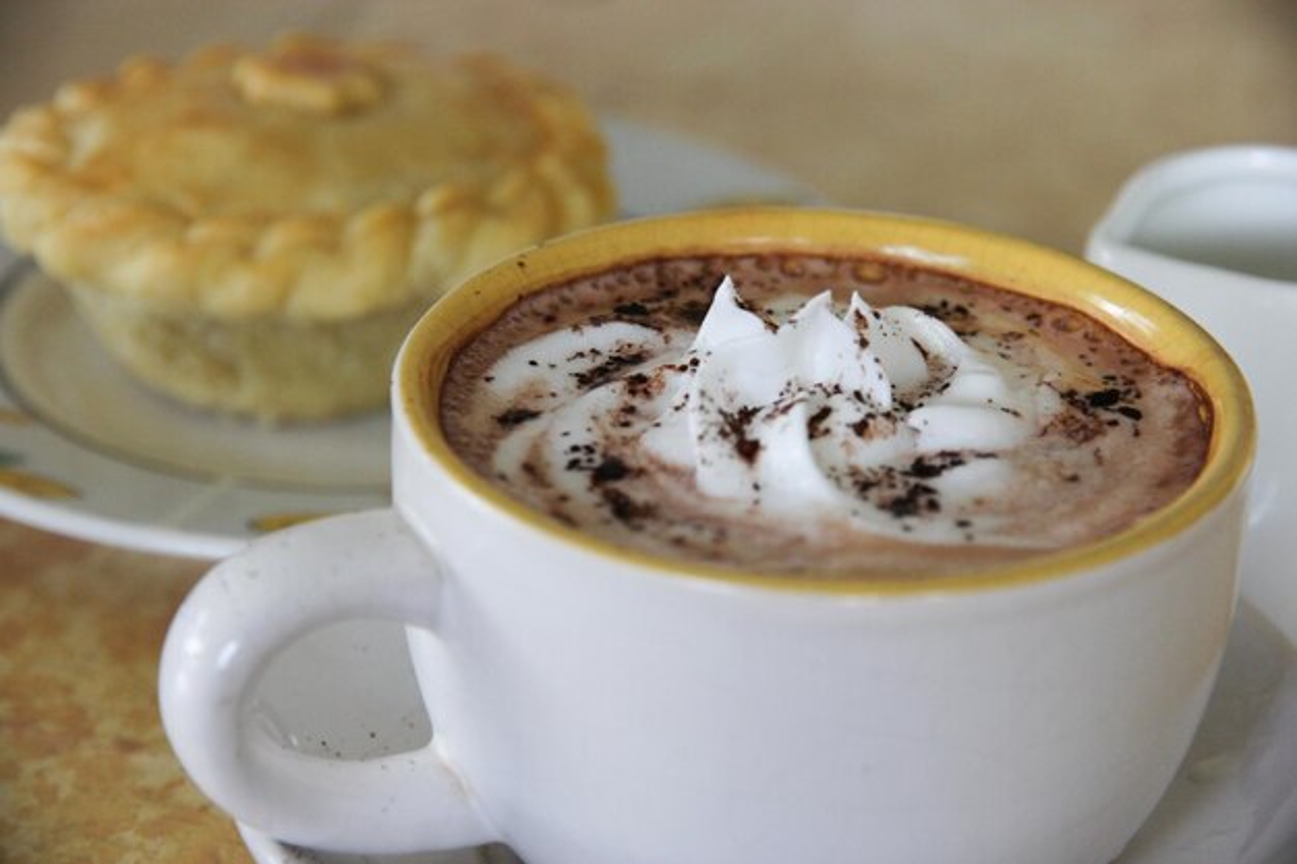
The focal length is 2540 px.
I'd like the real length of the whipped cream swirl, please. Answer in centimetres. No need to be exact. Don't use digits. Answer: Six centimetres
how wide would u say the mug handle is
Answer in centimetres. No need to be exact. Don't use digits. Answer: Three centimetres
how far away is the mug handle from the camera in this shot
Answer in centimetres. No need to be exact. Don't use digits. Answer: Twenty-seven centimetres
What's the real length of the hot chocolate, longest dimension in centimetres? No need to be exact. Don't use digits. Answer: Nine centimetres
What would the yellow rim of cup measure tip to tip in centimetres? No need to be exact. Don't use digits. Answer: Eleven centimetres
